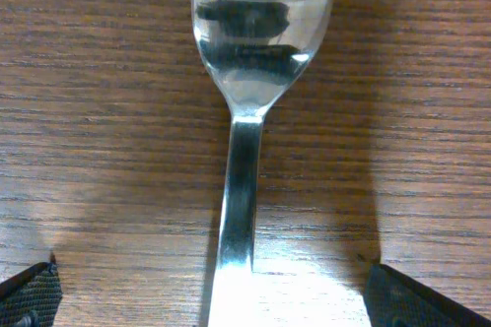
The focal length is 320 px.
(1) Quick one: depth of the shiny utensil handle at (229, 312)?
Solution: 4 in
(2) Should the arm shift up or down, in the image from its camera, to be aimed at the shiny utensil handle at (229, 312)?
Solution: down
